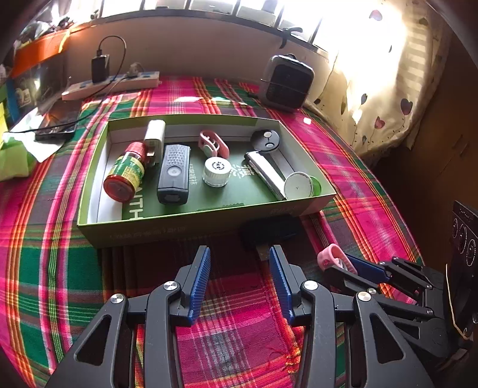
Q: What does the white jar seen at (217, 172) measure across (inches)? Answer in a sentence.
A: For the white jar seen at (217, 172), the width is 1.1 in.
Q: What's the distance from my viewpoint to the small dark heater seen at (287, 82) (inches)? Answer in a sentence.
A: In this image, the depth of the small dark heater seen at (287, 82) is roughly 13.4 in.
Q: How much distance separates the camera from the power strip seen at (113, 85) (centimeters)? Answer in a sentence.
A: The power strip seen at (113, 85) is at a depth of 27.7 cm.
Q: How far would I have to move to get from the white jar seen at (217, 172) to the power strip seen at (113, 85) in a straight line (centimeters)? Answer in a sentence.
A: distance from the white jar seen at (217, 172) to the power strip seen at (113, 85) is roughly 36.2 cm
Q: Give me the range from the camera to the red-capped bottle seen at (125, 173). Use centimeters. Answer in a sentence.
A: From the lens, the red-capped bottle seen at (125, 173) is about 13.0 cm away.
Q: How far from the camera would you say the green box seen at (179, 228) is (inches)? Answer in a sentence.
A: The range from the camera to the green box seen at (179, 228) is 5.1 in.
